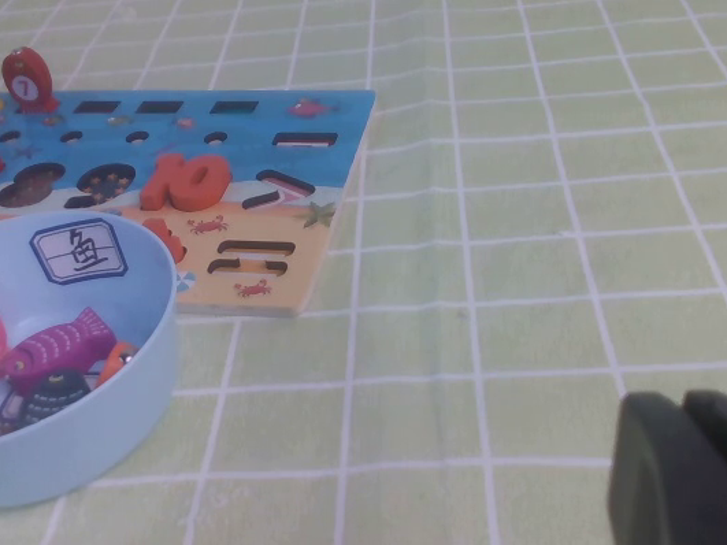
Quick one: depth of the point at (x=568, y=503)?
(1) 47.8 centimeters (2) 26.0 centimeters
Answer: (2) 26.0 centimeters
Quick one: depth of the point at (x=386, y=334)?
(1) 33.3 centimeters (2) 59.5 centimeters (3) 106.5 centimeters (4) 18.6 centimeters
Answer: (1) 33.3 centimeters
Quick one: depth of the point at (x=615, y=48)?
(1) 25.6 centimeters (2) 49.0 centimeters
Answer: (2) 49.0 centimeters
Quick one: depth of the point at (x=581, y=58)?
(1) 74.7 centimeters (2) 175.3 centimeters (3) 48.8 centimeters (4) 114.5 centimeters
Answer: (3) 48.8 centimeters
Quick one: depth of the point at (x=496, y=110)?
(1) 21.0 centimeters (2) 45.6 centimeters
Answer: (2) 45.6 centimeters
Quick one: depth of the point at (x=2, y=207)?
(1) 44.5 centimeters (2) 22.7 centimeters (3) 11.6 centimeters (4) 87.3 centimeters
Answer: (1) 44.5 centimeters
